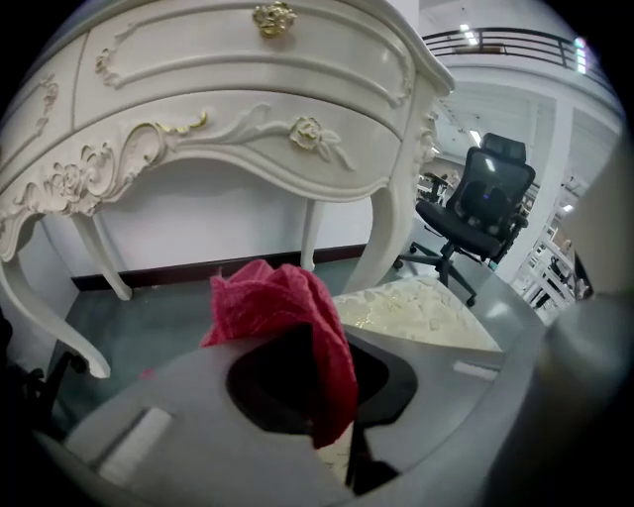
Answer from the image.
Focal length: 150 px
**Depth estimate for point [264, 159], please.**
11.5cm

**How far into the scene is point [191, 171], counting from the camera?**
39.0cm

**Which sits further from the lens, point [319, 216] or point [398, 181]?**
Point [319, 216]

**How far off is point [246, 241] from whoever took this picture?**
63.0cm

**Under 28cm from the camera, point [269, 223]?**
No

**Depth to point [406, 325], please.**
13.8cm

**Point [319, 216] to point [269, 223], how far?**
21.9cm

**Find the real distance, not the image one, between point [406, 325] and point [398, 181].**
21.3cm

